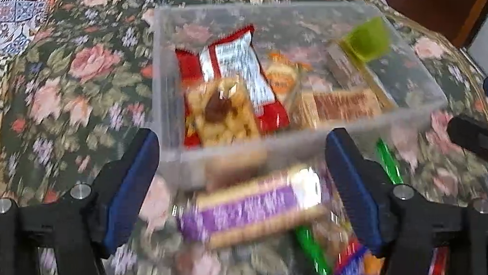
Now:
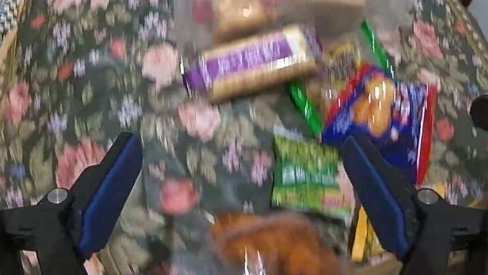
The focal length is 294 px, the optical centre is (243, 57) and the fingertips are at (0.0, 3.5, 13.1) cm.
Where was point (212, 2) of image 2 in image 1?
[202, 161]
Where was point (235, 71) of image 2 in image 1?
[234, 224]
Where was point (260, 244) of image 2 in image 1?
out of view
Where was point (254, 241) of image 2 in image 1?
out of view
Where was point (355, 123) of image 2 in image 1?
out of view
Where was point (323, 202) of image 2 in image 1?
out of view
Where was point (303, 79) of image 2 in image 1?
[309, 223]
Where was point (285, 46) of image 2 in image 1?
[289, 194]
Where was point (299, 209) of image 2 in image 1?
out of view
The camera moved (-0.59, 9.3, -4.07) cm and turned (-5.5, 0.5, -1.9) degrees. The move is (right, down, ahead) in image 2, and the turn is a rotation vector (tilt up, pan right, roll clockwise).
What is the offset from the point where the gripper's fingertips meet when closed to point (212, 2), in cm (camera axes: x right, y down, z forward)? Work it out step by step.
In image 1: (202, 161)
Lens distortion: small
With the camera's turn undone = (202, 161) rotated by (5.5, -0.5, 1.9) degrees = (198, 129)
Disparity in y = 129 - 2 = 127 px
Pixels from centre = 129 - 57 = 72 px
Depth = (focal length × move down - pixels from centre × move ahead) / disparity = (294 × 9.3 - 72 × (-4.07)) / 127 = (2734.2 - (-293.04)) / 127 = 3027.24 / 127 = 23.8 cm
Right of the camera = (x - centre x) × depth / focal length = (212 - 243) × 23.8 / 294 = -2.5 cm
Down from the camera = (y - centre y) × depth / focal length = (2 - 57) × 23.8 / 294 = -4.5 cm
Offset = (right, down, depth) - fingertips = (-2.5, -4.5, 23.8) - (0.0, 3.5, 13.1) = (-2.5, -8.0, 10.7) cm
Is that point where the fingertips would close? no
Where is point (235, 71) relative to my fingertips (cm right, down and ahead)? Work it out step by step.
In image 1: (234, 224)
Lens distortion: too large to triangulate
Estimated depth ≈ 24.4 cm
Right of the camera = (x - centre x) × depth / focal length = (235 - 243) × 24.4 / 294 = -0.7 cm
Down from the camera = (y - centre y) × depth / focal length = (71 - 57) × 24.4 / 294 = 1.2 cm
Offset = (right, down, depth) - fingertips = (-0.7, 1.2, 24.4) - (0.0, 3.5, 13.1) = (-0.7, -2.3, 11.3) cm
Is that point where the fingertips would close? no
